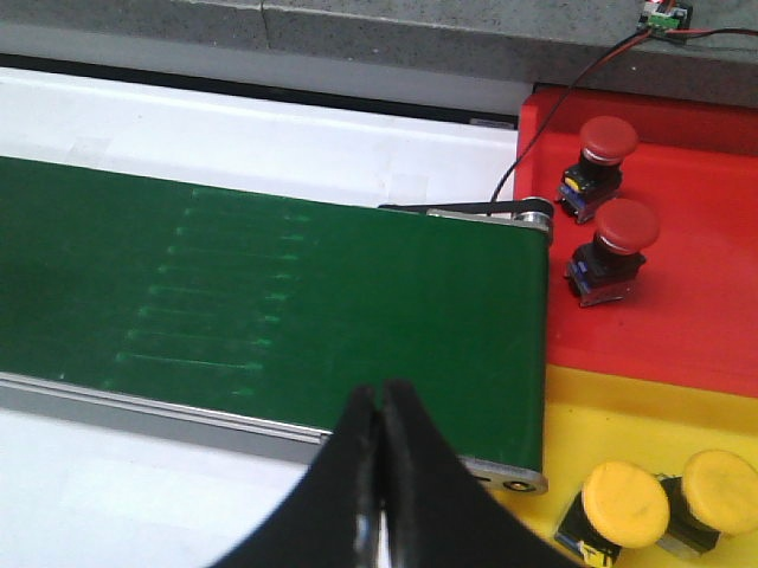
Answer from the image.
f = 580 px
> Would you need to add to the red plastic tray at column 685, row 330's x-coordinate to reach the centre's x?
(A) no (B) yes
A
> A caption banner slides in from one edge of the photo. From which edge, bottom or top, must it come to cover the small red-capped push button at column 628, row 224 before the yellow button at column 624, row 502?
(A) bottom (B) top
B
